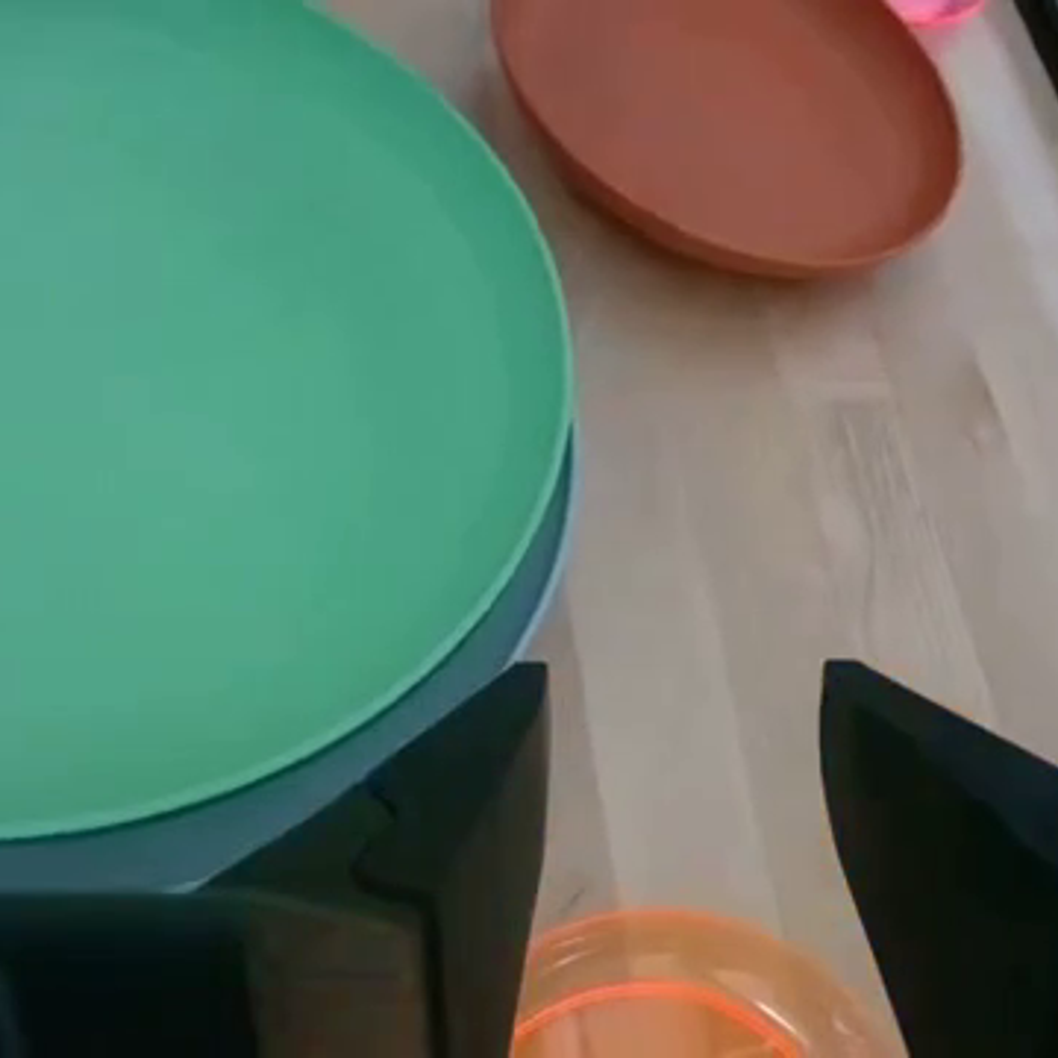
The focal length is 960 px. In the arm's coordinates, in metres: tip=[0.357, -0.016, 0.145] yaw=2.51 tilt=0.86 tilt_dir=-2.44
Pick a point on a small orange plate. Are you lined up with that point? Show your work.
Small orange plate: pixel (745, 119)
Going straight down, the gripper lands at: (481, 864)
Error right in the picture ~ 0.095 m
Error up in the picture ~ 0.296 m
Picture right, in the arm's axes = (cos(yaw), sin(yaw)) = (cos(2.51), sin(2.51)) = (-0.807, 0.590)
Picture up, in the arm's axes = (-sin(yaw), cos(yaw)) = (-0.590, -0.807)
Move = error right * picture right + error up * picture up = 0.095 * (-0.807, 0.590) + 0.296 * (-0.590, -0.807) = (-0.251, -0.183) m
New position = tip + move = (0.357, -0.016) + (-0.251, -0.183) = (0.106, -0.199) m
Distance to move = sqrt((-0.251)**2 + (-0.183)**2) = 0.311 m
Lined up (within 0.02 m)? 0.311 >= 0.02, so no
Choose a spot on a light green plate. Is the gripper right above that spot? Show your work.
Light green plate: pixel (110, 368)
Going straight down, the gripper lands at: (481, 864)
Error right in the picture ~ -0.105 m
Error up in the picture ~ 0.119 m
Picture right, in the arm's axes = (cos(yaw), sin(yaw)) = (cos(2.51), sin(2.51)) = (-0.807, 0.590)
Picture up, in the arm's axes = (-sin(yaw), cos(yaw)) = (-0.590, -0.807)
Move = error right * picture right + error up * picture up = -0.105 * (-0.807, 0.590) + 0.119 * (-0.590, -0.807) = (0.015, -0.158) m
New position = tip + move = (0.357, -0.016) + (0.015, -0.158) = (0.372, -0.174) m
Distance to move = sqrt(0.015**2 + (-0.158)**2) = 0.159 m
Lined up (within 0.02 m)? 0.159 >= 0.02, so no
